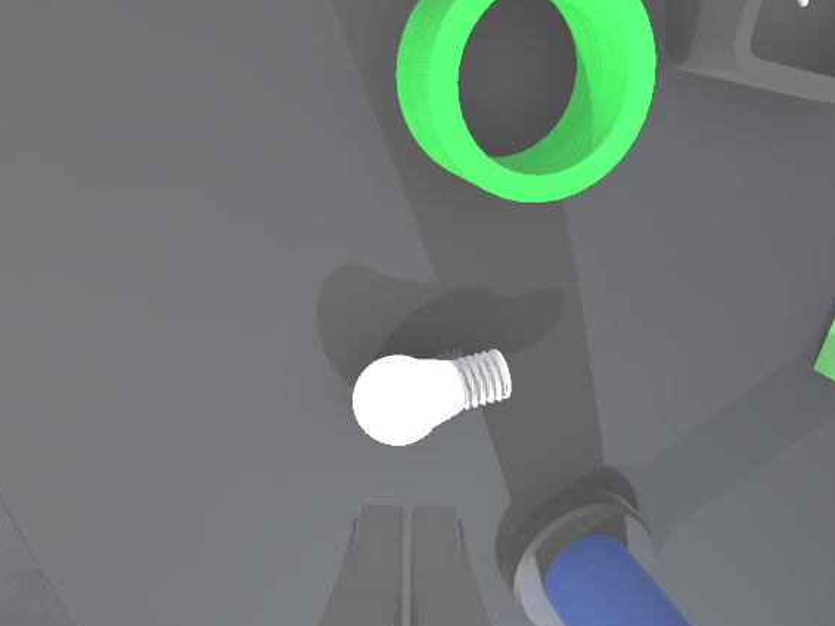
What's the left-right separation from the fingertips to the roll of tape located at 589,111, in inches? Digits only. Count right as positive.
3.0

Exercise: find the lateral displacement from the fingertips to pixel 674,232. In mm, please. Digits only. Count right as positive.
135

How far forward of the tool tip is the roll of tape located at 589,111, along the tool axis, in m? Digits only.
0.290

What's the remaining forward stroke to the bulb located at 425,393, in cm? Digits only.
23.1

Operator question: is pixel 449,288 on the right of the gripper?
Yes

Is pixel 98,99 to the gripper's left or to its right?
left

